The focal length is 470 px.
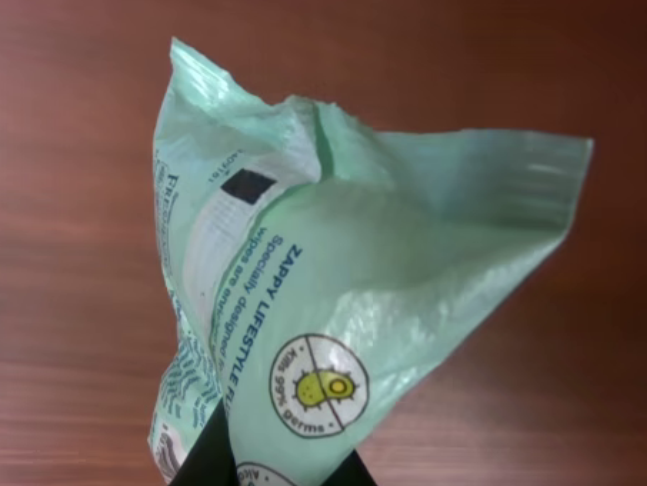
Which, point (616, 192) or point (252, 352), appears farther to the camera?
point (616, 192)

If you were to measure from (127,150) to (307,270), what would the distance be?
9.38 inches

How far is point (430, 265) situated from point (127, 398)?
0.289 m

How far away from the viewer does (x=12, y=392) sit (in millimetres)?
276

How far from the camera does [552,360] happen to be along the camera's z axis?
37.4cm

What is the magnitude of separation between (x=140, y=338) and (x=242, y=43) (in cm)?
19.4

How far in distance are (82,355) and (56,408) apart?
4.1 centimetres

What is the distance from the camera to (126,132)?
10.39 inches

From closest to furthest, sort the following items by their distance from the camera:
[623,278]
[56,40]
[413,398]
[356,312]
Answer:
[356,312], [56,40], [413,398], [623,278]

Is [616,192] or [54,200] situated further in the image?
[616,192]

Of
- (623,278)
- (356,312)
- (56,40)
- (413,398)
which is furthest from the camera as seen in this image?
(623,278)

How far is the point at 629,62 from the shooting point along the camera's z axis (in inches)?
13.29

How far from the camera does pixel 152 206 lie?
0.276 metres

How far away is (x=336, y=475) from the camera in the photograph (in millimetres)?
61

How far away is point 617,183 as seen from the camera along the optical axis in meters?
0.355

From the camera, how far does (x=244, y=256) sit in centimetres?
7.1

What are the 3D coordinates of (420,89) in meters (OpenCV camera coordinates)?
(0.061, -0.098, 0.304)

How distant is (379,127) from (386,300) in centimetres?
25.4

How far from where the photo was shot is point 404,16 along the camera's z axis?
0.292 meters

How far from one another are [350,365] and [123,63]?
0.844ft

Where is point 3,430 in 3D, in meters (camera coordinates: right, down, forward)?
(-0.208, 0.122, 0.279)

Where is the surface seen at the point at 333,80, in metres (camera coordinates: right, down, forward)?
(0.006, -0.100, 0.289)

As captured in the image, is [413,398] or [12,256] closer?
[12,256]
